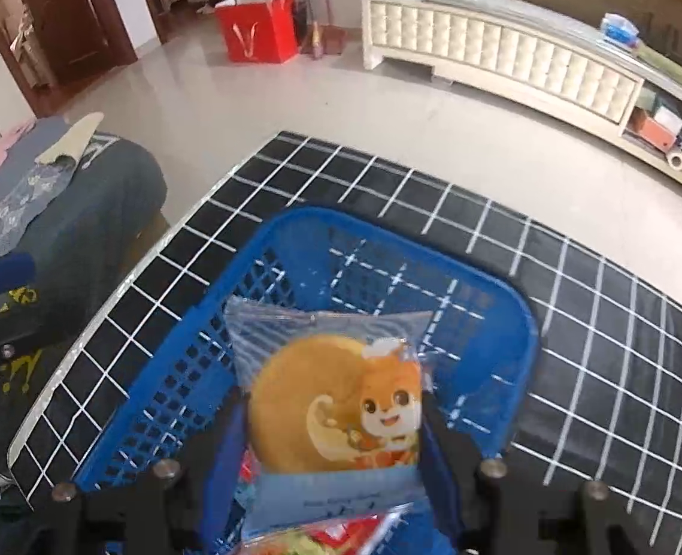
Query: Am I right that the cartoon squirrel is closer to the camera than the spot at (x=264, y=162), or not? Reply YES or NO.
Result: YES
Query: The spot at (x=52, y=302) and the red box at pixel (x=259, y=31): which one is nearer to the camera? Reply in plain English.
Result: It looks like the spot at (x=52, y=302) is nearer.
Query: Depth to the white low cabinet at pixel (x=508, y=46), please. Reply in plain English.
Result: Approximately 109.2 cm.
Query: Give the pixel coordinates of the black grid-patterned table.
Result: (x=627, y=376)
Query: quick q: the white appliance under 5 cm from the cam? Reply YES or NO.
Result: I don't see the white appliance anywhere in the frame.
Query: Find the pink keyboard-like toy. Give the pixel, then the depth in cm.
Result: I can't find the pink keyboard-like toy in this picture.
